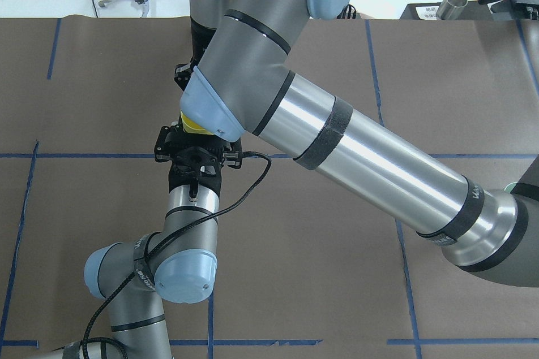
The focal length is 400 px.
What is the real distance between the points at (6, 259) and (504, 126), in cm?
115.2
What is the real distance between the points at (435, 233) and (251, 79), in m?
0.251
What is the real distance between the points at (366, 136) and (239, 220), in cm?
48.3
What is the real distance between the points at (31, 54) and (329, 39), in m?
0.754
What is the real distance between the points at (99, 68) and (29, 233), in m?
0.437
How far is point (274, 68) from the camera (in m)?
0.385
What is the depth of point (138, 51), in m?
1.001
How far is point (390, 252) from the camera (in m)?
0.823
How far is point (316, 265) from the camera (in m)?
0.815
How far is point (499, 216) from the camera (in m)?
0.402
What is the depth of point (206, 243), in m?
0.511
